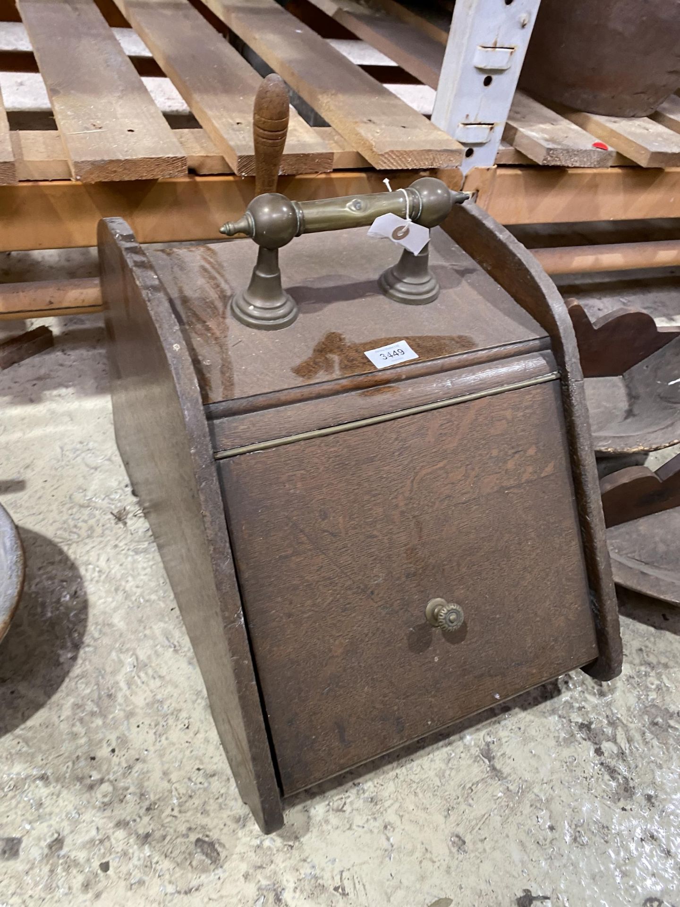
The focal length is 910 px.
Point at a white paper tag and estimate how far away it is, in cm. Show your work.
Location: (401, 231)
Edge pixels: (373, 222), (427, 241)
Apparent span = sqrt((427 - 373)^2 + (241 - 222)^2) = 57 px
Actual span: about 4.5 cm
Distance = focal length * actual span / apparent span = 910 * 4.5 / 57 = 71.8 cm
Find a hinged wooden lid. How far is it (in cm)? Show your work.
Location: (329, 311)
Edge pixels: (177, 314), (531, 317)
Apparent span = sqrt((531 - 177)^2 + (317 - 314)^2) = 354 px
Actual span: about 28.6 cm
Distance = focal length * actual span / apparent span = 910 * 28.6 / 354 = 73.5 cm
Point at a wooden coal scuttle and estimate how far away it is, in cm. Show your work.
Location: (357, 478)
Edge pixels: (280, 197), (425, 741)
Apparent span = sqrt((425 - 280)^2 + (741 - 197)^2) = 563 px
Actual span: about 43.1 cm
Distance = focal length * actual span / apparent span = 910 * 43.1 / 563 = 69.7 cm
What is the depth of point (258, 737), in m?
0.636
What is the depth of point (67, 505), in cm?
93.9
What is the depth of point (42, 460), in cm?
98.1
